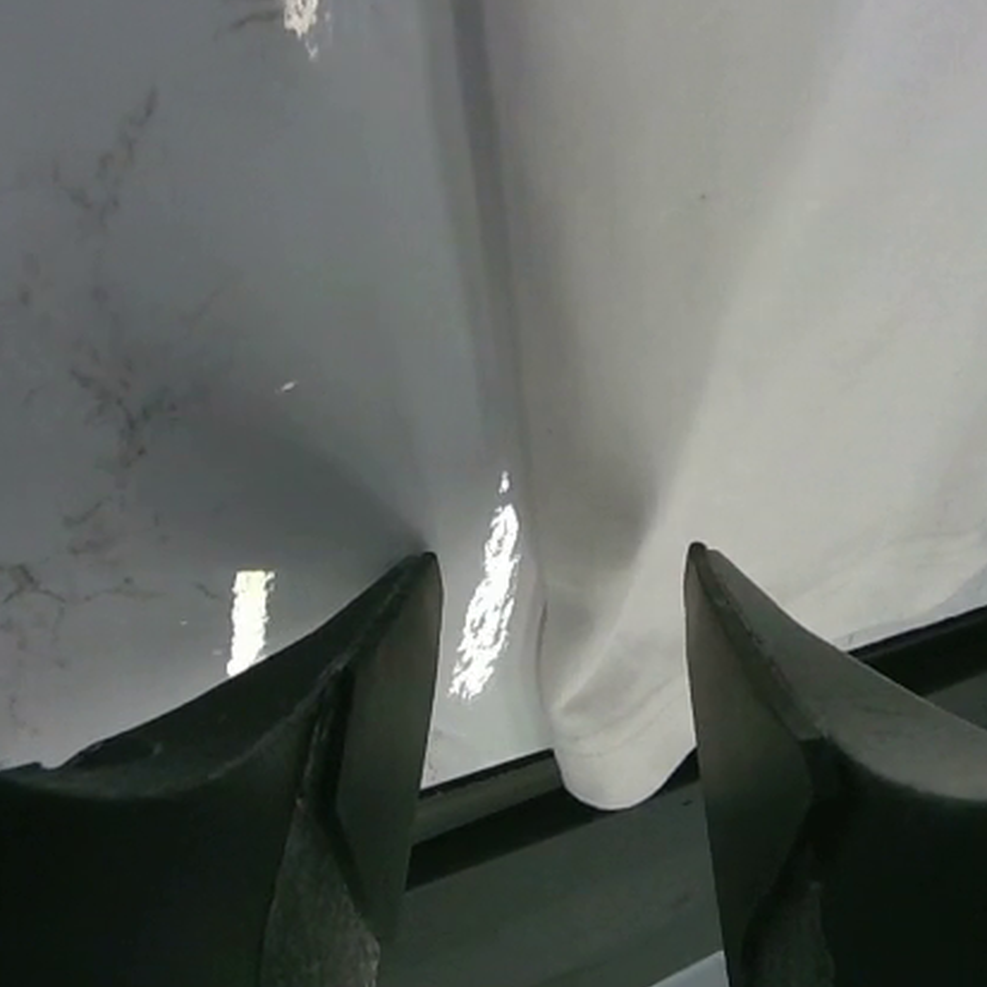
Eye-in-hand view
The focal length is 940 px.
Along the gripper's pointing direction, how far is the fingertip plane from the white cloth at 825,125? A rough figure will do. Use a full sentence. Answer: The along-axis distance from the fingertips to the white cloth at 825,125 works out to 2 inches.
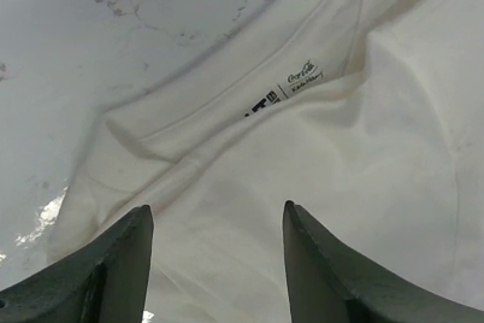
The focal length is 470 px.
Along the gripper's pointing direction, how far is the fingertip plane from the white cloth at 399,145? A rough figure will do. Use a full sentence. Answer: The along-axis distance from the fingertips to the white cloth at 399,145 works out to 4 inches.
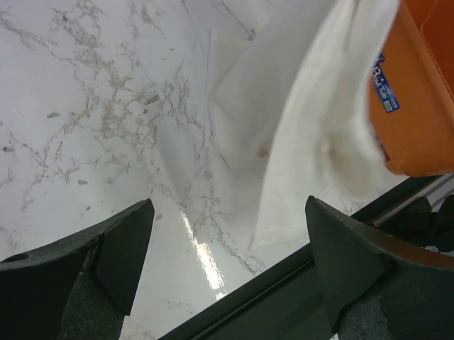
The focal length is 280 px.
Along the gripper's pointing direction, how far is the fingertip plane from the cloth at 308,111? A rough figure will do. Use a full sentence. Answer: The along-axis distance from the fingertips to the cloth at 308,111 works out to 5 inches.
